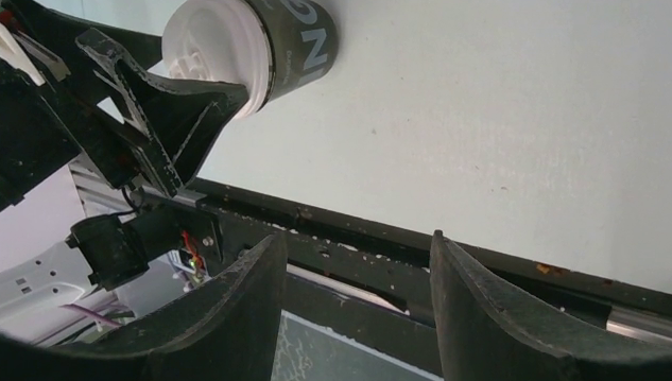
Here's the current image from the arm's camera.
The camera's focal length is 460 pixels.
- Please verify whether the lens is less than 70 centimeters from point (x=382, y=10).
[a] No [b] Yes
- [b] Yes
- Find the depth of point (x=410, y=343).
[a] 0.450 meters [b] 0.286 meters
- [a] 0.450 meters
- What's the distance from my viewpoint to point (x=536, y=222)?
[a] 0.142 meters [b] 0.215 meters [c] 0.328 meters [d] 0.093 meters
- [c] 0.328 meters
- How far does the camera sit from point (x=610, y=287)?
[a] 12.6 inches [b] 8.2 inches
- [a] 12.6 inches
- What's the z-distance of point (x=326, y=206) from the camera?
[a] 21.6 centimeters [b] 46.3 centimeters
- [b] 46.3 centimeters
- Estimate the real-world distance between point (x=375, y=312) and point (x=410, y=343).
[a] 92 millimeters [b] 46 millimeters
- [b] 46 millimeters
